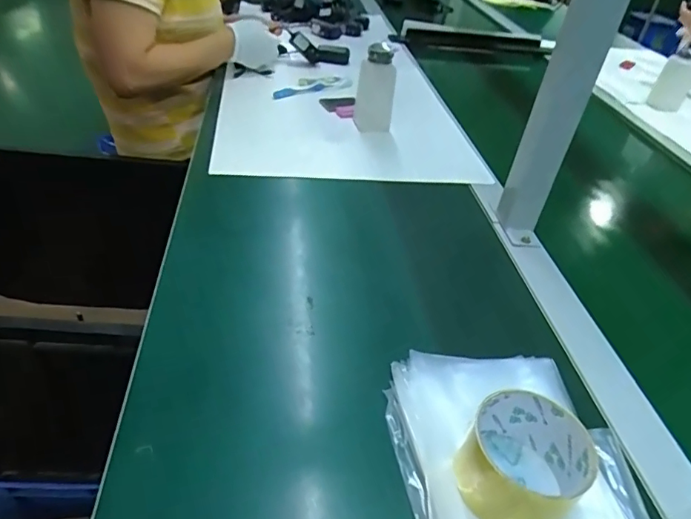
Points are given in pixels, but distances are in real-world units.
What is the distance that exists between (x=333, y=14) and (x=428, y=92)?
386mm

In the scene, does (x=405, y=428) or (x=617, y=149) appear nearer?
(x=405, y=428)

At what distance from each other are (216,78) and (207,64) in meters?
0.044

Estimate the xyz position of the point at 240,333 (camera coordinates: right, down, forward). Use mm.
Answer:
(-170, 119, 812)

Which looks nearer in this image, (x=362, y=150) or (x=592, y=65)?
(x=592, y=65)

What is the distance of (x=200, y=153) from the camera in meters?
0.701

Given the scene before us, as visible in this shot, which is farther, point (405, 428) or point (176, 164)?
point (176, 164)

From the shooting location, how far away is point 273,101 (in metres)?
0.894

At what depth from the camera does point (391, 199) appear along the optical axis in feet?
2.415

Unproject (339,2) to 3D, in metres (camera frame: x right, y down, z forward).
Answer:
(-0.015, -0.677, 1.322)

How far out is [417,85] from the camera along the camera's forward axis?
1102mm

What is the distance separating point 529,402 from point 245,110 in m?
0.672

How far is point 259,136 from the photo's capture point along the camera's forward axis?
841mm

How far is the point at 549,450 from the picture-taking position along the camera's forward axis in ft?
1.260

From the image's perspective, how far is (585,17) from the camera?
0.507 meters

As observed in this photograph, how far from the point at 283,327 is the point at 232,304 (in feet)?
0.314

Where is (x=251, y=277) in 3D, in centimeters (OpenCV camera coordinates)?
(-14.7, 2.9, 78.8)

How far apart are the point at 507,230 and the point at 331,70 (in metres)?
0.623

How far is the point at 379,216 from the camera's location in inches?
29.67

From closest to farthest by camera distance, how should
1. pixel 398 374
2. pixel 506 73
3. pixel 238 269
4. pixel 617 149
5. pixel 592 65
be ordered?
pixel 398 374, pixel 592 65, pixel 238 269, pixel 617 149, pixel 506 73

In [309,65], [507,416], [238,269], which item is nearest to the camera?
[507,416]

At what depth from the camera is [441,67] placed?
138.8 centimetres

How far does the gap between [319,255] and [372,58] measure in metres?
0.318
